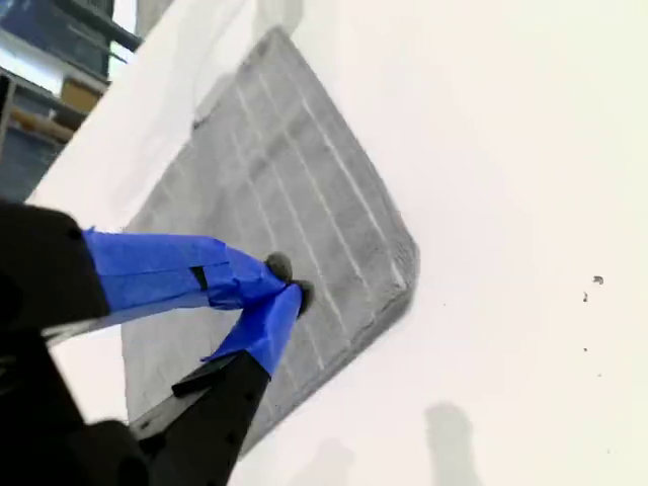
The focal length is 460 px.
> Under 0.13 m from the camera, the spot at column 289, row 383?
No.
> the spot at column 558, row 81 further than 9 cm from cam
Yes.
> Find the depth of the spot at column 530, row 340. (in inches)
7.6
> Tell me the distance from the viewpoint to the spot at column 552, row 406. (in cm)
18.3
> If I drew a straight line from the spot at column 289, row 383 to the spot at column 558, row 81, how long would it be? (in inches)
8.4
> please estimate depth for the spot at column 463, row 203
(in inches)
8.9
